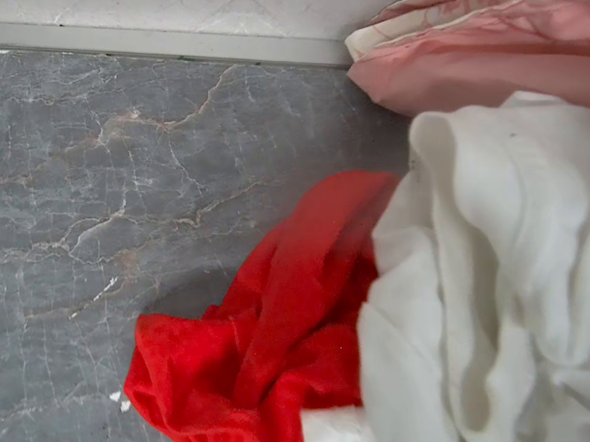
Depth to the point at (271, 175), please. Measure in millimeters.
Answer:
261 mm.
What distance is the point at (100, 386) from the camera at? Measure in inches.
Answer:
8.0 in.
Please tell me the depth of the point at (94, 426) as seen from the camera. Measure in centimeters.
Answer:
19.7 cm.
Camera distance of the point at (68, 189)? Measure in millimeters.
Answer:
232 mm.
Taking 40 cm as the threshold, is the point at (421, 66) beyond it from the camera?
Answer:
No.
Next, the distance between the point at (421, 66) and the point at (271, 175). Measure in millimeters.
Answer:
99 mm.
